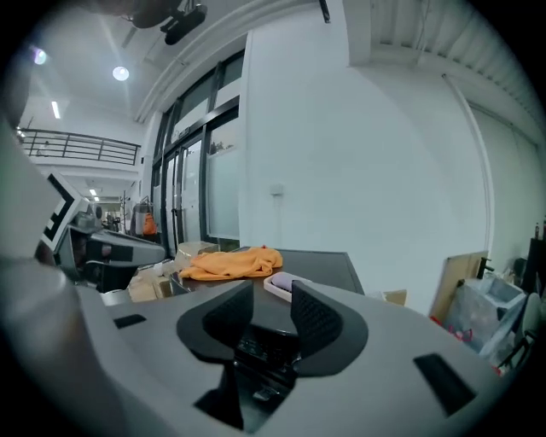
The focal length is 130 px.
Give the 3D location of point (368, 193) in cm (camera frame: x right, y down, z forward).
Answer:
(63.0, -16.0, 72.6)

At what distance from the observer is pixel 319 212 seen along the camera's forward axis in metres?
0.87

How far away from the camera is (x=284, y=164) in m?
0.96

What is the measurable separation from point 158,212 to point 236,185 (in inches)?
104.82

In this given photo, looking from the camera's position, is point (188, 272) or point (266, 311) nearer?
point (266, 311)

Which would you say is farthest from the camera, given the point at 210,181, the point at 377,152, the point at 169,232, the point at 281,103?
the point at 169,232

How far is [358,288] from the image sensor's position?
0.913 ft

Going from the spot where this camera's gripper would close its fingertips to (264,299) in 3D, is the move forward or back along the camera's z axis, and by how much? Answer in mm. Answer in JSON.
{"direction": "forward", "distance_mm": 176}

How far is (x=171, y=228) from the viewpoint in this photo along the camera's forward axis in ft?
7.73

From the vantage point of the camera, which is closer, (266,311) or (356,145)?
(266,311)

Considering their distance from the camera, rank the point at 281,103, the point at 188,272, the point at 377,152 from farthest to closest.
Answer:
the point at 281,103, the point at 377,152, the point at 188,272

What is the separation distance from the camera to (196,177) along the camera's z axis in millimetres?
1901

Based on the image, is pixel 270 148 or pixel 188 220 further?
pixel 188 220

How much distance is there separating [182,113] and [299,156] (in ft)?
11.87

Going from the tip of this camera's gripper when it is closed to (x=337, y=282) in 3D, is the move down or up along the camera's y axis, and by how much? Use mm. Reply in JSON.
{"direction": "down", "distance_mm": 137}

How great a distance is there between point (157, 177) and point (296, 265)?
13.603 feet

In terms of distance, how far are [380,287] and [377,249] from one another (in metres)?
0.29

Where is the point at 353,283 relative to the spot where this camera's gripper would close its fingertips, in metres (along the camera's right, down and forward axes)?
(0.239, 0.135, 0.202)

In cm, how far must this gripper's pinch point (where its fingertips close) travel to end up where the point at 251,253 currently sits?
44.5

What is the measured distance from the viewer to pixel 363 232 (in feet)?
2.47

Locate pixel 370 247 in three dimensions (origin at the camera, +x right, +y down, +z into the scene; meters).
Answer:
(0.662, 0.203, 0.733)

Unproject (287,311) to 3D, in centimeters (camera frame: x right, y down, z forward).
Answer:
(3.3, 19.7, 23.4)

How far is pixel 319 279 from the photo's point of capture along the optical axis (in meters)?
0.36

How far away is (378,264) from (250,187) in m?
1.16

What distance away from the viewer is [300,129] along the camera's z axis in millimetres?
885

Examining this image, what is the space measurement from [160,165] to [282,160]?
3.62 m

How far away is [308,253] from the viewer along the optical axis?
62.9cm
